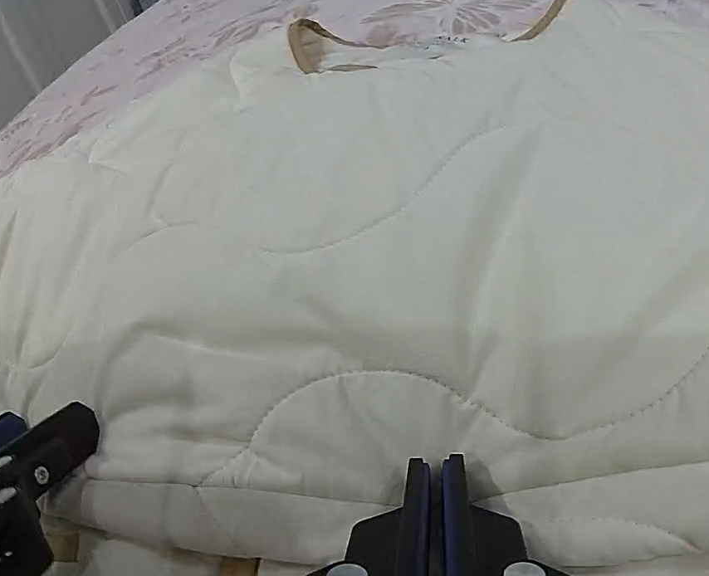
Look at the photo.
Between the spot at <682, 363> and the spot at <401, 236>, the more distant from the lens is the spot at <401, 236>.
The estimated depth of the spot at <486, 527> from the camera is 8.1 cm.
Relative to the camera, the spot at <489, 162> sits at a depth of 14.3 cm.
